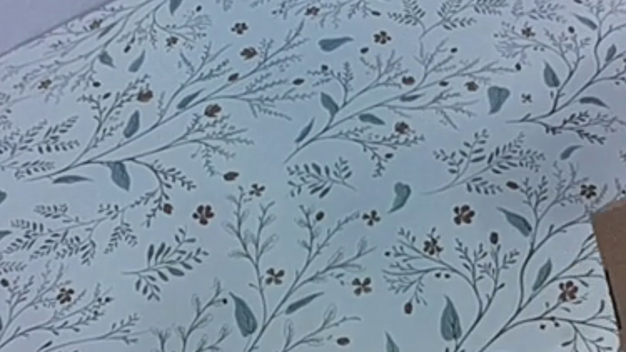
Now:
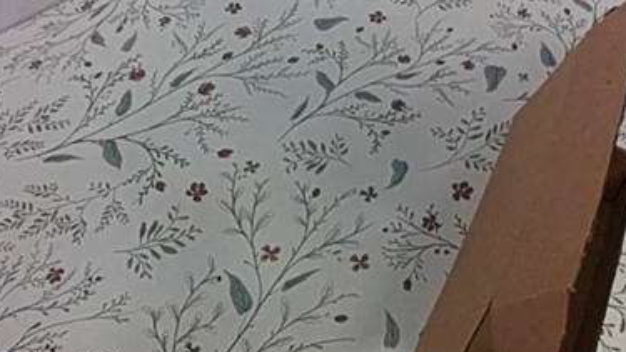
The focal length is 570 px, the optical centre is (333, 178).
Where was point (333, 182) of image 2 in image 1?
[336, 206]
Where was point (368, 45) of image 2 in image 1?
[372, 67]
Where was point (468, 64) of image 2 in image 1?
[471, 85]
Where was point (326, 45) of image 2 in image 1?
[331, 67]
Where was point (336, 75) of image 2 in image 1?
[340, 97]
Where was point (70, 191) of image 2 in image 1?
[80, 212]
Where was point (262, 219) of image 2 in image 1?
[267, 242]
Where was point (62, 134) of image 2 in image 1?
[71, 155]
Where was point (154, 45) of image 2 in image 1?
[161, 66]
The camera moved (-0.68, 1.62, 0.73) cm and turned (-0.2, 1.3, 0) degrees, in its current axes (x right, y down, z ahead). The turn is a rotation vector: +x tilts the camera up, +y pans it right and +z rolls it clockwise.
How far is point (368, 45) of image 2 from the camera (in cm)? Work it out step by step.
In image 1: (372, 67)
Lens distortion: small
With the camera's turn undone = (372, 67) rotated by (0.2, -1.3, 0) degrees = (359, 65)
Shift in y = 65 − 45 = 20 px
Pixels from centre = 65 − 178 = -113 px
Depth = (focal length × move down − pixels from centre × move ahead) / shift = (570 × 1.62 − (-113) × 0.73) / 20 = (923.4 − (-82.49)) / 20 = 1005.89 / 20 = 50.3 cm
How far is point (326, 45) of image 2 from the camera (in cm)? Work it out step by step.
In image 1: (331, 67)
Lens distortion: small
With the camera's turn undone = (331, 67) rotated by (0.2, -1.3, 0) degrees = (318, 65)
Shift in y = 65 − 45 = 20 px
Pixels from centre = 65 − 178 = -113 px
Depth = (focal length × move down − pixels from centre × move ahead) / shift = (570 × 1.62 − (-113) × 0.73) / 20 = (923.4 − (-82.49)) / 20 = 1005.89 / 20 = 50.3 cm
